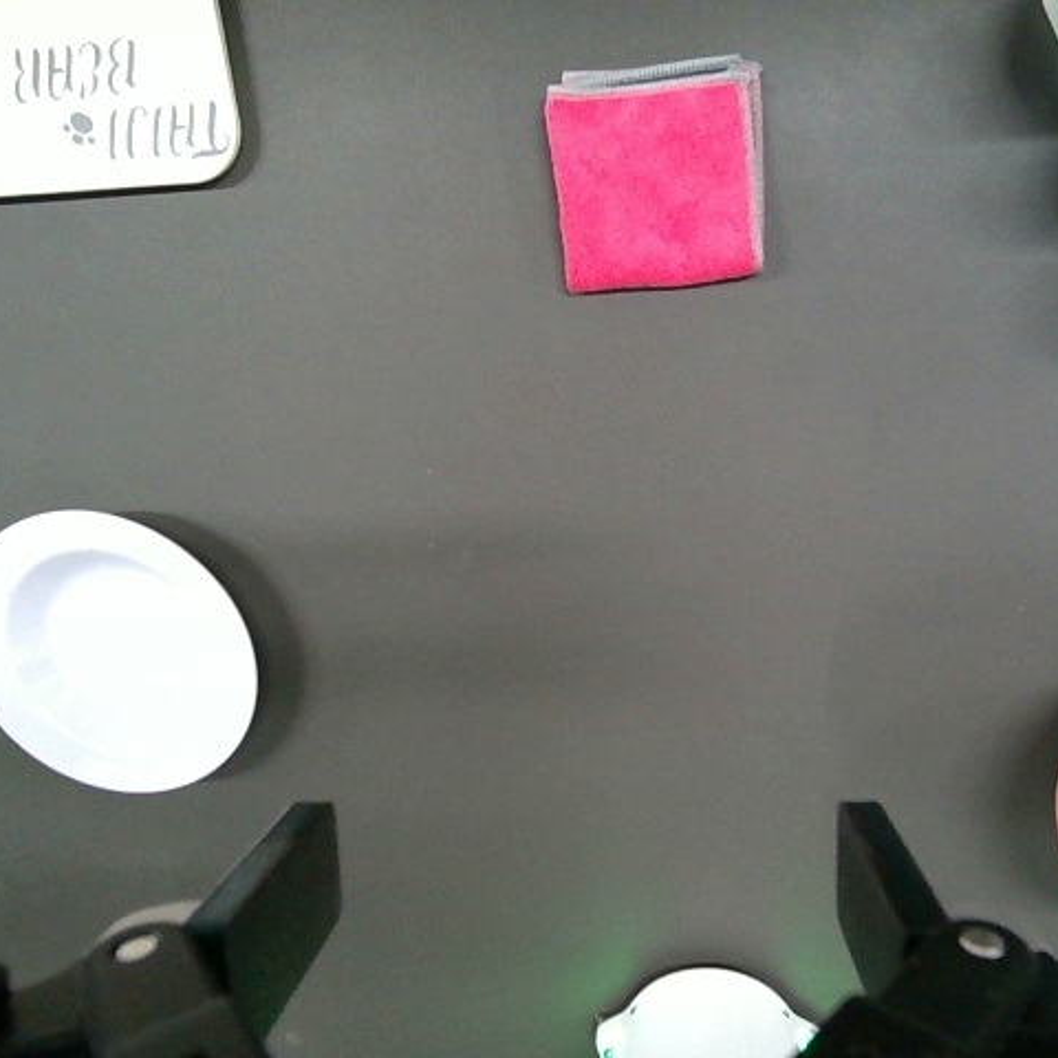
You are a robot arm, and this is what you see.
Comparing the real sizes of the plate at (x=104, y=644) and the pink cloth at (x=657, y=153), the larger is the plate.
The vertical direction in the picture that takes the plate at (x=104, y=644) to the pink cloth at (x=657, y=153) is up.
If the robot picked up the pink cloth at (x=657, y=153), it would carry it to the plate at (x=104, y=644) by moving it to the left in the frame.
